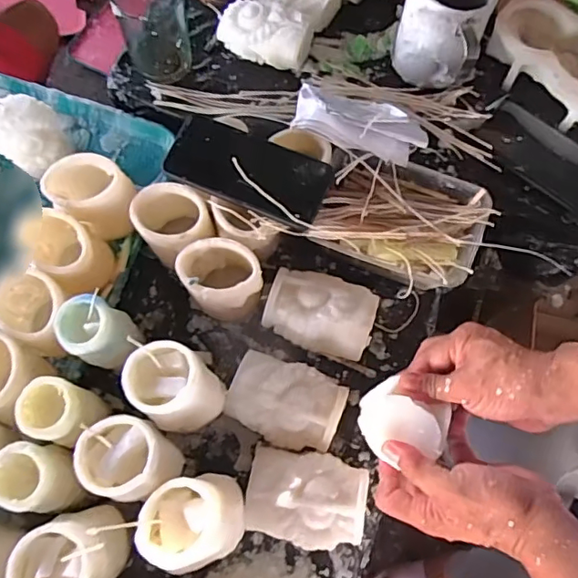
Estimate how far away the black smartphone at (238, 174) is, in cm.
53.0
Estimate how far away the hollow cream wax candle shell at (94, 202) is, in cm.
57.0
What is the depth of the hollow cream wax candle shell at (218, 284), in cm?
55.1
